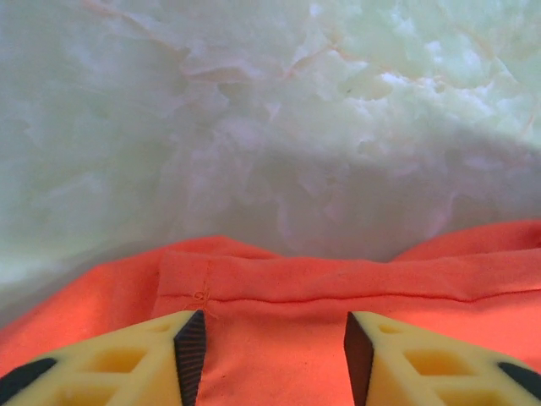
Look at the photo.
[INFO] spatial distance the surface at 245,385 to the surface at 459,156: 15.8 centimeters
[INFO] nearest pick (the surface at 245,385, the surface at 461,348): The surface at 461,348
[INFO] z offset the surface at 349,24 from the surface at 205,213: 2.4 centimeters
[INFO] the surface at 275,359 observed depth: 12.3 centimeters
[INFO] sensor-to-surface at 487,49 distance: 18.9 centimeters
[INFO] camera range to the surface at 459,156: 18.2 centimeters
